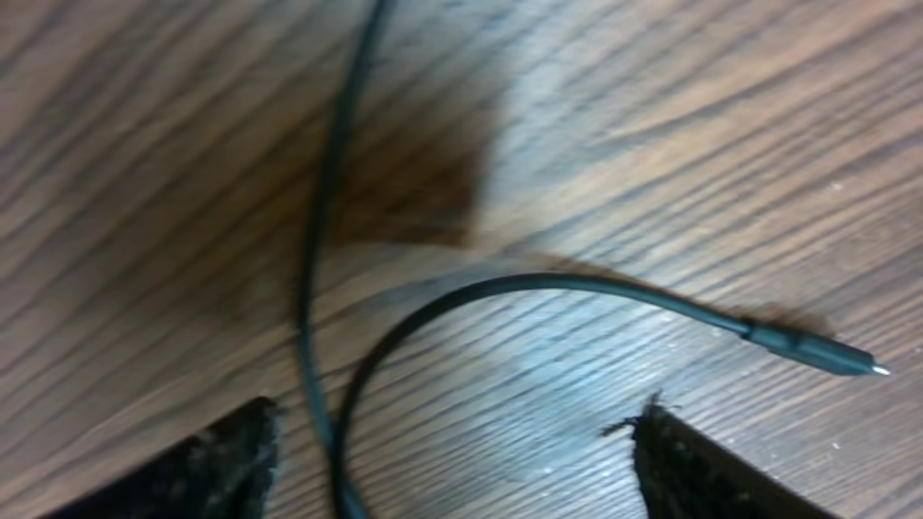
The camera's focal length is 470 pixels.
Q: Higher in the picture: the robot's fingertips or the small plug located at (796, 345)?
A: the small plug located at (796, 345)
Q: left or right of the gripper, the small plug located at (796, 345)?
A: right
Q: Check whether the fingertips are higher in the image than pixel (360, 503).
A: yes
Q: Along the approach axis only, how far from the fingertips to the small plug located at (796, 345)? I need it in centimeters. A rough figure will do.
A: 4
